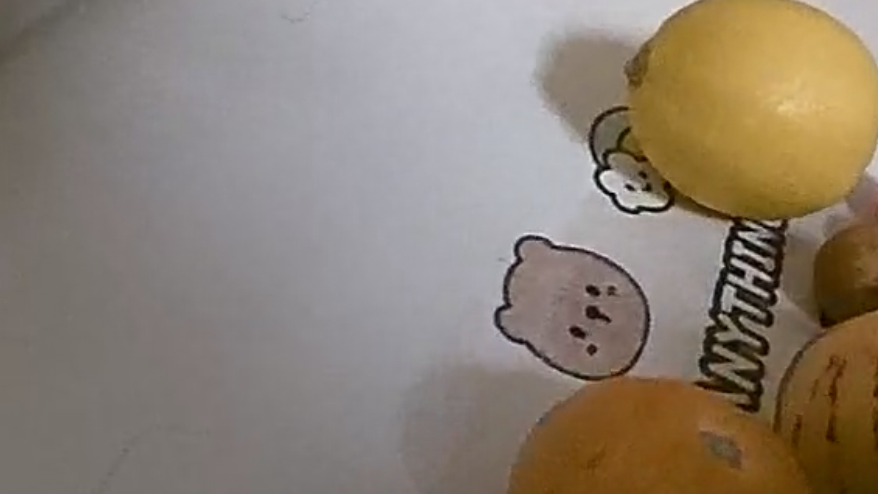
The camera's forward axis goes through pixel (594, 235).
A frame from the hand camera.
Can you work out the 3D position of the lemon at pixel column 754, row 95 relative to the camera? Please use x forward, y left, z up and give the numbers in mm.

254, -36, 35

